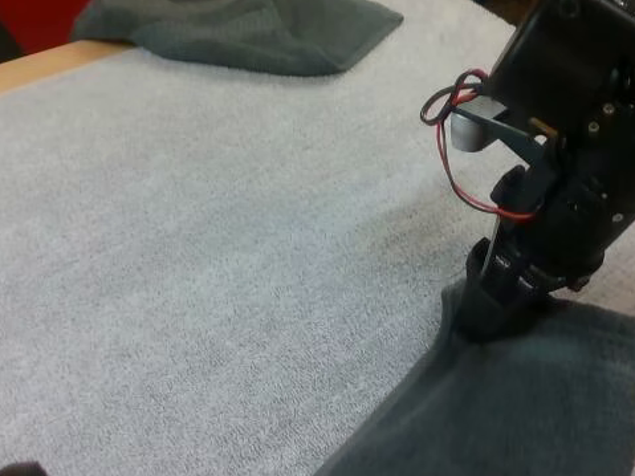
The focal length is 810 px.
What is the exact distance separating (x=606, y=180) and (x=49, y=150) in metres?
0.371

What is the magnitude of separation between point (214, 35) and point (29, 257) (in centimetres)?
25.4

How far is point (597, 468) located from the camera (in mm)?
403

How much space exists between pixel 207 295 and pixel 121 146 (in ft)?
0.478

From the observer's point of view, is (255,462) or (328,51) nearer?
(255,462)

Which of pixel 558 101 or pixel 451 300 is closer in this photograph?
pixel 558 101

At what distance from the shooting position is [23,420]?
0.414m

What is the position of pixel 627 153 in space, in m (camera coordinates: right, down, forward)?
(0.128, -0.035, 0.331)

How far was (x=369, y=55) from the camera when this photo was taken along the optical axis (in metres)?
0.679

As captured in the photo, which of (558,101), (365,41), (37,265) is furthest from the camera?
(365,41)

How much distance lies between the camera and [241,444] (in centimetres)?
41.5

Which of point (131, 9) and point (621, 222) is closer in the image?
point (621, 222)

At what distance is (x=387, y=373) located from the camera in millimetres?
456

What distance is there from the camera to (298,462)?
1.349 ft

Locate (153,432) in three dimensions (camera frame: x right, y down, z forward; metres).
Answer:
(-0.084, 0.100, 0.416)

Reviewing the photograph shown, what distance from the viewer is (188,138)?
0.580 m

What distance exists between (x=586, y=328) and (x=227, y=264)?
0.218m

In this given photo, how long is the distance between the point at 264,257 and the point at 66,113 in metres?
0.191

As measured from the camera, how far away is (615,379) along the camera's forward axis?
431 mm

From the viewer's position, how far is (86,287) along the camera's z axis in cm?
47.8

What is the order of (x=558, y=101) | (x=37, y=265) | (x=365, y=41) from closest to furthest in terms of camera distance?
(x=558, y=101) → (x=37, y=265) → (x=365, y=41)

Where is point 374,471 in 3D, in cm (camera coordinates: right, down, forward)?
(2.9, 11.7, 40.1)

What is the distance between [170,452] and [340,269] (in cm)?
15.9
